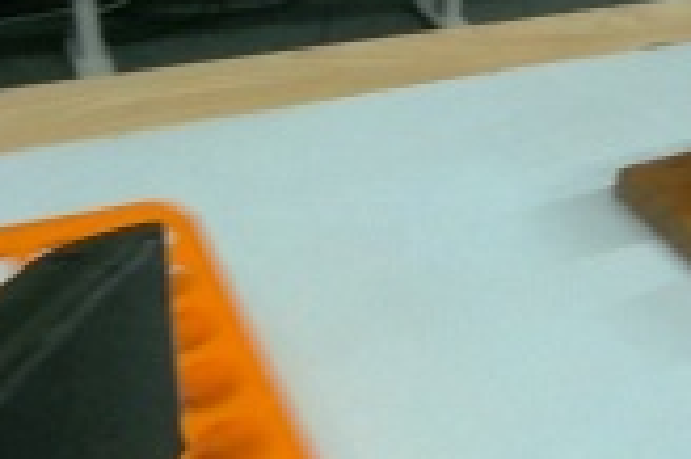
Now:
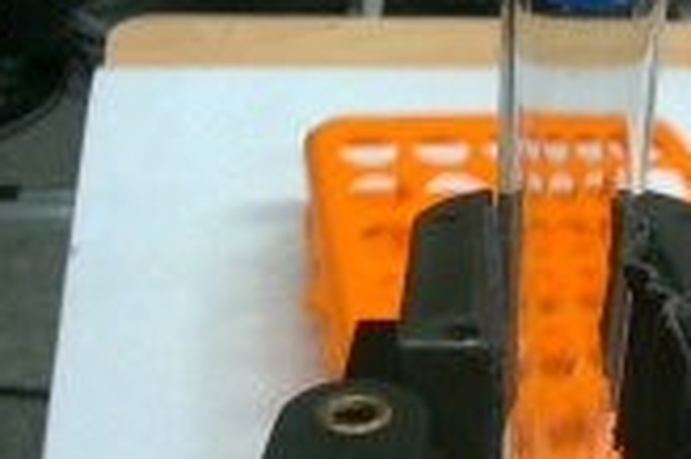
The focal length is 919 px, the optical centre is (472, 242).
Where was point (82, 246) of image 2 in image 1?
out of view
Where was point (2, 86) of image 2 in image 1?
out of view
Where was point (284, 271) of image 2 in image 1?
out of view
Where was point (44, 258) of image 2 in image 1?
out of view
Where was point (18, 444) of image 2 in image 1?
out of view
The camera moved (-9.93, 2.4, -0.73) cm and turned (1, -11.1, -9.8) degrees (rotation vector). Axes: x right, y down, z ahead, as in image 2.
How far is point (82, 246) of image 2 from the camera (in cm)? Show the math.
In image 1: out of view, so can't triangulate
Estimated depth ≈ 29.8 cm
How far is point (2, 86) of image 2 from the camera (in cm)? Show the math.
In image 1: out of view, so can't triangulate
Estimated depth ≈ 145.3 cm
